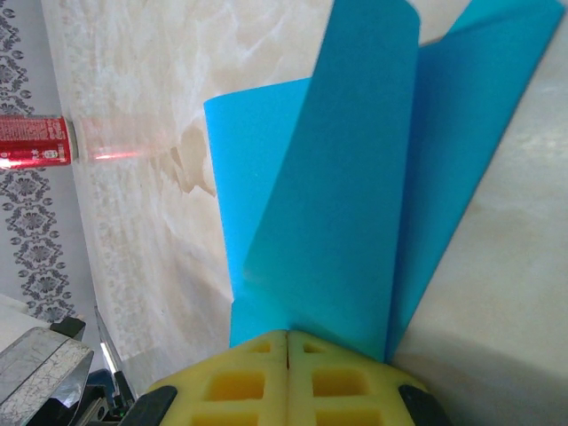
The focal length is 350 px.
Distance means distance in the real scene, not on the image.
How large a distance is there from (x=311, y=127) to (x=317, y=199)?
0.049ft

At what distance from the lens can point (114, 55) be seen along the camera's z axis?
214 mm

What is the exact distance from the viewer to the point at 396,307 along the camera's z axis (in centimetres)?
6.8

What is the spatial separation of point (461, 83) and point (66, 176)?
68.7 cm

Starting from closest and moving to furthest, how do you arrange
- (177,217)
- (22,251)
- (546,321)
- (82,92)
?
(546,321) → (177,217) → (82,92) → (22,251)

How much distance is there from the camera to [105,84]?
0.831ft

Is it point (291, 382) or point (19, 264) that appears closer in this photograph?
point (291, 382)

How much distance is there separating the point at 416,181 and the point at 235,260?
2.71 inches

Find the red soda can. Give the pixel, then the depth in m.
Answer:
(31, 142), 0.416 m

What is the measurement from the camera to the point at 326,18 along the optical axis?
0.232 ft

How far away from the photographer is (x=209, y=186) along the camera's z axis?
0.436ft

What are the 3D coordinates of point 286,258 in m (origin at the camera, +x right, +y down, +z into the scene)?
(0.001, 0.010, 0.088)

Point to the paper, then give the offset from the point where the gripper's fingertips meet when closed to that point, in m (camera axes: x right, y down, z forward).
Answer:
[337,222], offset (0.010, -0.034, -0.022)

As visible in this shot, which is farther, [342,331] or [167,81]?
[167,81]

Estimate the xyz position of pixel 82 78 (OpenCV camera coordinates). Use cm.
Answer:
(-19.1, -13.1, 32.8)

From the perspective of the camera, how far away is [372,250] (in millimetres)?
68

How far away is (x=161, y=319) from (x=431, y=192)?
0.223 metres

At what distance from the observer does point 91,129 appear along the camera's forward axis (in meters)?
0.337

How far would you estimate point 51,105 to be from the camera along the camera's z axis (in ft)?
1.896
